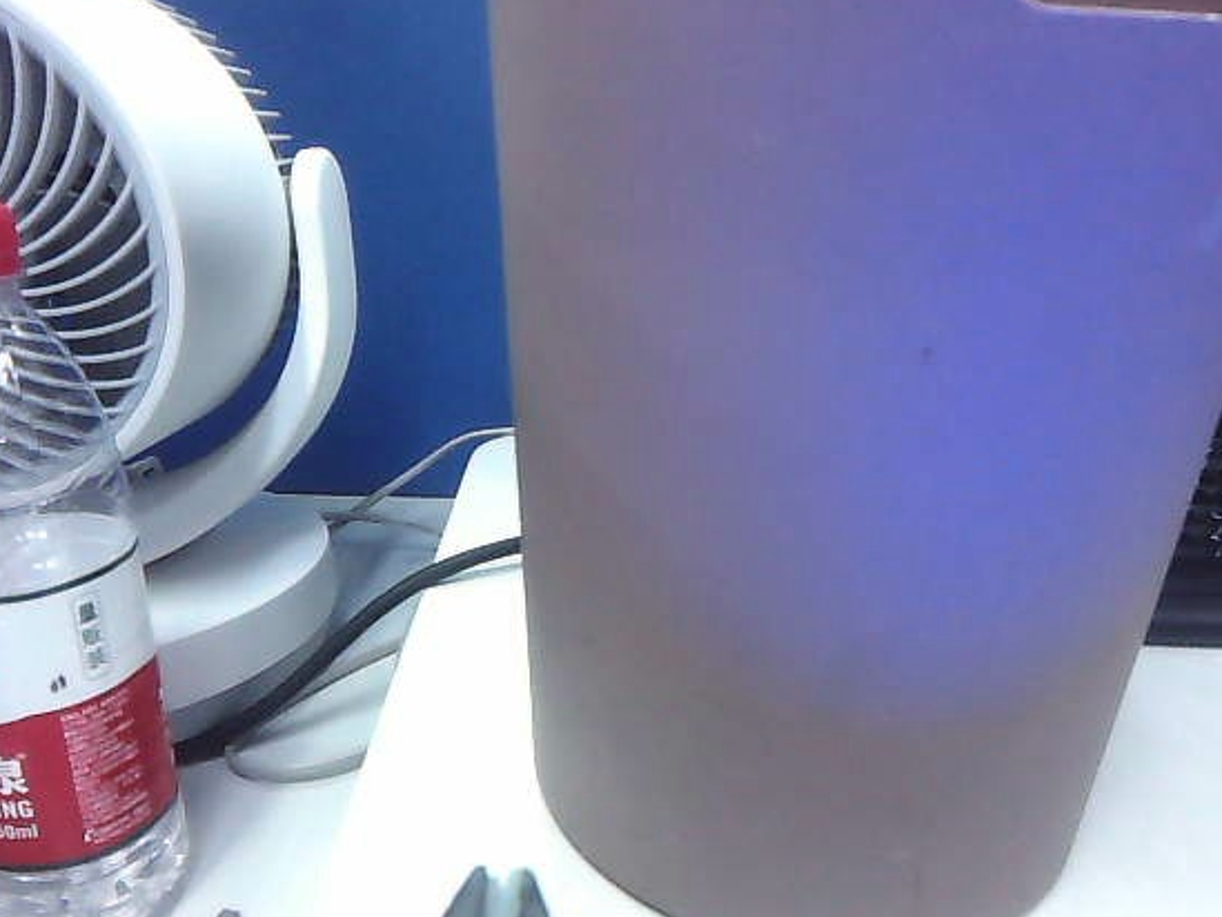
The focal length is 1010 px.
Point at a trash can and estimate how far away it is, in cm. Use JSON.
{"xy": [871, 450], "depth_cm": 19.4}
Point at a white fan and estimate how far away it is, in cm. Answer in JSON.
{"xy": [70, 292], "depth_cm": 36.0}
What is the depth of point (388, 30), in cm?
57.4
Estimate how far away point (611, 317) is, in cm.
20.9
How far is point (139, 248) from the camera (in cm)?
35.0
